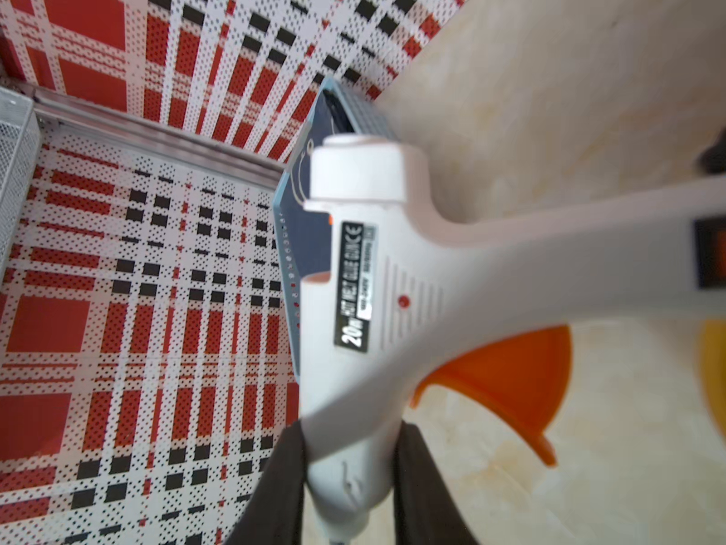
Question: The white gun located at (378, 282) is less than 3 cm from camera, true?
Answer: No.

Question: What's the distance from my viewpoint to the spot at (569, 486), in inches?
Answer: 7.7

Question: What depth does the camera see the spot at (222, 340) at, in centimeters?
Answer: 50.8

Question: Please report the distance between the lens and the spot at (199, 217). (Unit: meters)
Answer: 0.527

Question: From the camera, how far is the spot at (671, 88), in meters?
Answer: 0.183

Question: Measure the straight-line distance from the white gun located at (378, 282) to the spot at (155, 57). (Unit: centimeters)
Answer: 49.7

